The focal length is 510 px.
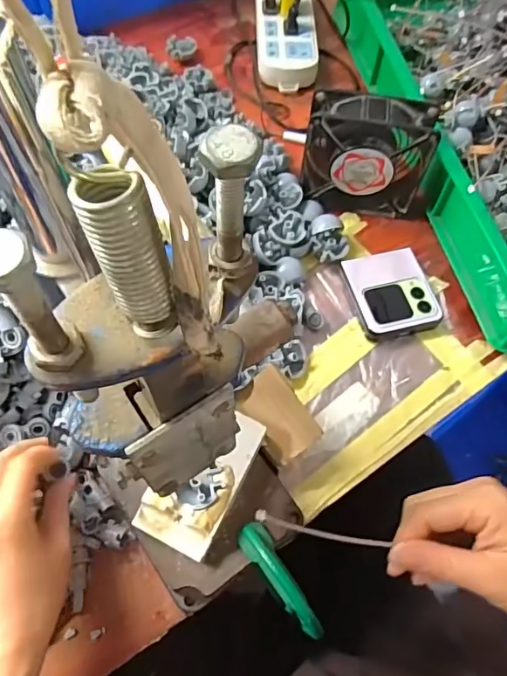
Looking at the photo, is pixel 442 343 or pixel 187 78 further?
pixel 187 78

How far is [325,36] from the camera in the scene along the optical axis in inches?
29.92

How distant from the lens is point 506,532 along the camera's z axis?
297mm

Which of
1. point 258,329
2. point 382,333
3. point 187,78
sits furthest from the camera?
point 187,78

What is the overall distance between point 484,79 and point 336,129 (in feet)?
0.716

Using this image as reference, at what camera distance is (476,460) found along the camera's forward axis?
1.103 m

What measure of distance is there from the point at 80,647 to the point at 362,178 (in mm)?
485

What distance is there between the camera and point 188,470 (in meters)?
0.277

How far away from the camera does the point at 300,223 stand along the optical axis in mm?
521

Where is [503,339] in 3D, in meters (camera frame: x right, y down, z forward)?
(0.233, 0.001, 0.478)

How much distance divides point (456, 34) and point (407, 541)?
2.002ft

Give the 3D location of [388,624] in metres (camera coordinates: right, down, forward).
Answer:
(0.130, 0.276, 0.491)

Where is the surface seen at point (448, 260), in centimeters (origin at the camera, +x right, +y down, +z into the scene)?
(20.6, -8.1, 53.9)

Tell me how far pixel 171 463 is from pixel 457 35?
641 mm

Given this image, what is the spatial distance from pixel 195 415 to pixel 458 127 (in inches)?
18.92

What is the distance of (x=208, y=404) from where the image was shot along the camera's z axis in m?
0.218

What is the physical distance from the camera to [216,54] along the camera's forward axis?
70.5 centimetres

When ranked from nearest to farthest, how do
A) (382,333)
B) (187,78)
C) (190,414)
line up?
(190,414) → (382,333) → (187,78)

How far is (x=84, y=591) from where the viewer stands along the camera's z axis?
0.389 metres

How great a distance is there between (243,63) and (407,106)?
0.987ft

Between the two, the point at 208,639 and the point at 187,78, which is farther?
the point at 187,78

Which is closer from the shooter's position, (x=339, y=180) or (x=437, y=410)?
(x=437, y=410)

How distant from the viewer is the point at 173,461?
0.255 m
